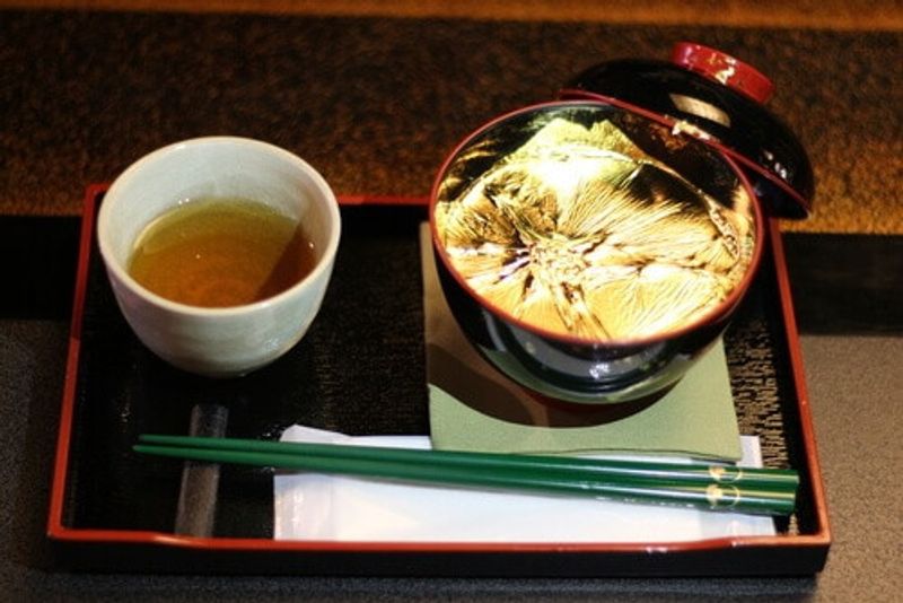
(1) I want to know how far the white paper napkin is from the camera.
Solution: Approx. 74.4 centimeters.
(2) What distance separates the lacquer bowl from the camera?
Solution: Approx. 77.0 centimeters.
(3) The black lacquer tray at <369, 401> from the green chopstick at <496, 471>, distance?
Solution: Approx. 6.5 centimeters.
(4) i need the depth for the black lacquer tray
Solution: Approx. 78.0 centimeters.
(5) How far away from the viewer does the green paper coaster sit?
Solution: Approx. 76.1 centimeters.
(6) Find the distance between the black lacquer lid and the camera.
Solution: Approx. 76.2 centimeters.
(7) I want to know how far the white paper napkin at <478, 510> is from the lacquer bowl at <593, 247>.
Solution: Approx. 10.4 centimeters.
